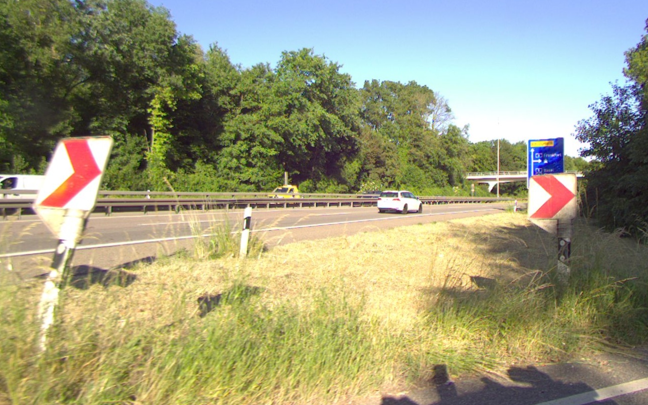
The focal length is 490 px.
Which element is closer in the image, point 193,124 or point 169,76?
point 169,76

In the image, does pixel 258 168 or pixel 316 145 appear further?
pixel 316 145

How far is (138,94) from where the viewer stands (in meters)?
53.7

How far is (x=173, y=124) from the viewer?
55.0 metres

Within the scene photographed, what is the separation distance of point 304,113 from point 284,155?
11.7 m

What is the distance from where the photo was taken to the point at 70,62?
41886 millimetres

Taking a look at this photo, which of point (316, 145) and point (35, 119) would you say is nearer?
point (35, 119)

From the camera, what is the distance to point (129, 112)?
49.5m

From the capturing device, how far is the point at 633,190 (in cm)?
2270

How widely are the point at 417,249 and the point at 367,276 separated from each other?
4.40 m

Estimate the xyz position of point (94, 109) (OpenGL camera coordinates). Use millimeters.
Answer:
(-21707, 8553, -48339)

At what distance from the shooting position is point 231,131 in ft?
186

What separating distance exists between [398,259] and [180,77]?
1673 inches

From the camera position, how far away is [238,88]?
59.3 m

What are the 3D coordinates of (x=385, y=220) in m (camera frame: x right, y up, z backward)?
(2.66, -0.75, -21.18)

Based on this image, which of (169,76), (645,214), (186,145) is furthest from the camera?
(186,145)

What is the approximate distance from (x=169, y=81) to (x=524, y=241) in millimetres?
38622

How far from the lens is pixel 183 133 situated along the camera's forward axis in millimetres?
57384

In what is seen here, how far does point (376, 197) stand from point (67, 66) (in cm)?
2987

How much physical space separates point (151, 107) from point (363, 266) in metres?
44.5

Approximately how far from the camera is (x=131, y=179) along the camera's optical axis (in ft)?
149

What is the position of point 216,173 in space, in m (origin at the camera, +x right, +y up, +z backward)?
(-12.32, 3.23, -57.80)

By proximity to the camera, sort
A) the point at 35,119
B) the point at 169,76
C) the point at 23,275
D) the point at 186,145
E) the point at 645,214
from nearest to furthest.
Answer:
1. the point at 23,275
2. the point at 645,214
3. the point at 35,119
4. the point at 169,76
5. the point at 186,145
